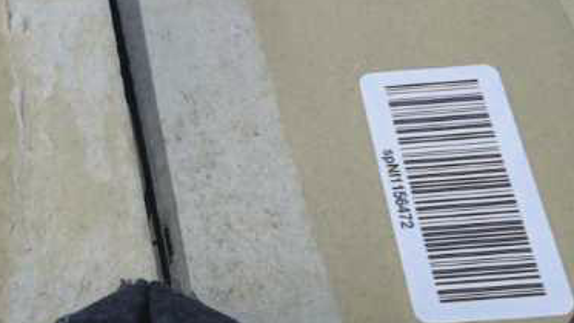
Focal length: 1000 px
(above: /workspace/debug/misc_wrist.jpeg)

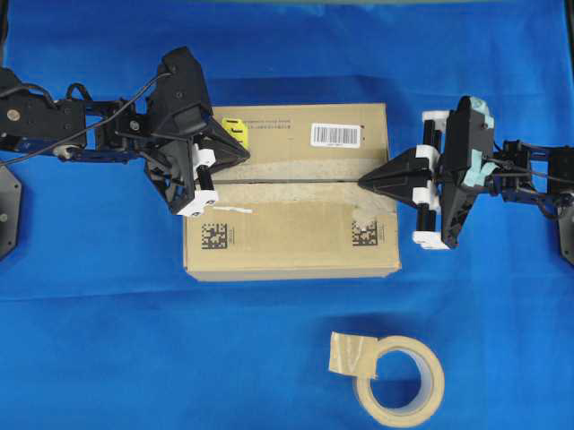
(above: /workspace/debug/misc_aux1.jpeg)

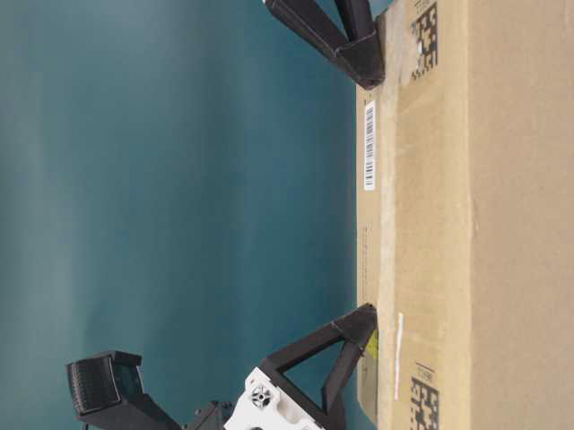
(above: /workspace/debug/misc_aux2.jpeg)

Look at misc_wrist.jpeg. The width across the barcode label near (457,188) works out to 2.7 centimetres.
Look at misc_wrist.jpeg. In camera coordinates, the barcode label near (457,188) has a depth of 18.3 centimetres.
